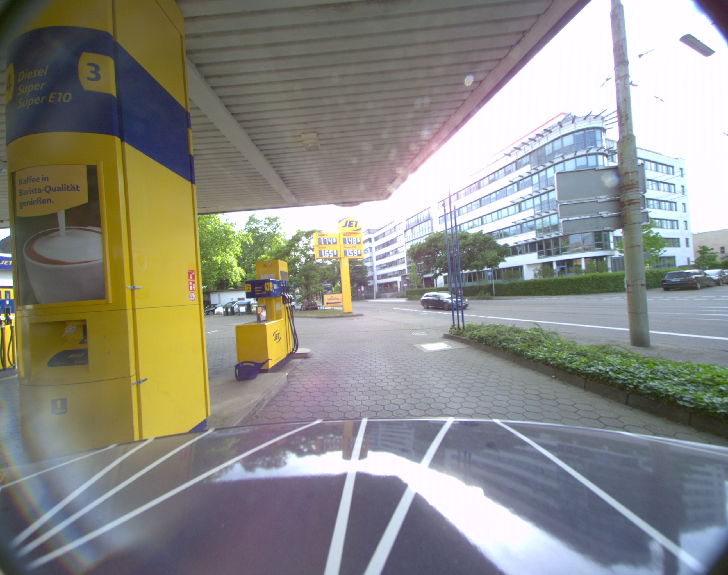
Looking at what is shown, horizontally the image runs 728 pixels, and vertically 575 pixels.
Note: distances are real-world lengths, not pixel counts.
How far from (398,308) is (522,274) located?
72.7 ft

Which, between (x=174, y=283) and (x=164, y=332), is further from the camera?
(x=174, y=283)

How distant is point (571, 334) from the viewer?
9.01 metres

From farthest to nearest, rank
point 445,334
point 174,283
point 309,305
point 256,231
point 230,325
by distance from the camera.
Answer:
1. point 256,231
2. point 309,305
3. point 230,325
4. point 445,334
5. point 174,283

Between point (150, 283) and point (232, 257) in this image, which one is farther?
point (232, 257)

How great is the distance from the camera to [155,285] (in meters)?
2.25

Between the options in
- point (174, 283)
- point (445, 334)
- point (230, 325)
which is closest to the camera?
point (174, 283)

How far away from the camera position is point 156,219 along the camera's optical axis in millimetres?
2310

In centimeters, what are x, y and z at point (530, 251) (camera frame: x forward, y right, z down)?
(3646, 2358, -556)

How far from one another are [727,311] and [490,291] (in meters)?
22.6

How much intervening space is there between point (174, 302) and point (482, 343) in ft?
20.7

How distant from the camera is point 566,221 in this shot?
628cm

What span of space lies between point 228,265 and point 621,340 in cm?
3971

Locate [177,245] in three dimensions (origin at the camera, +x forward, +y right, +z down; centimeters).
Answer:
(254, -186, -44)

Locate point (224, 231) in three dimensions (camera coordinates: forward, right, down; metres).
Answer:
(35.03, -19.28, -8.08)

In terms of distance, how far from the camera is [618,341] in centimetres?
761

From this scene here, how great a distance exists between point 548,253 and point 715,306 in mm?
28561

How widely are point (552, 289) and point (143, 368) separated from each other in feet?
105

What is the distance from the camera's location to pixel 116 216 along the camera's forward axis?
196cm

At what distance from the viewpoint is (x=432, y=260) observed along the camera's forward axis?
116ft

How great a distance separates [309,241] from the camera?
2914 centimetres

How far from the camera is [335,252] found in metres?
20.6

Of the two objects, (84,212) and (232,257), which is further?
(232,257)
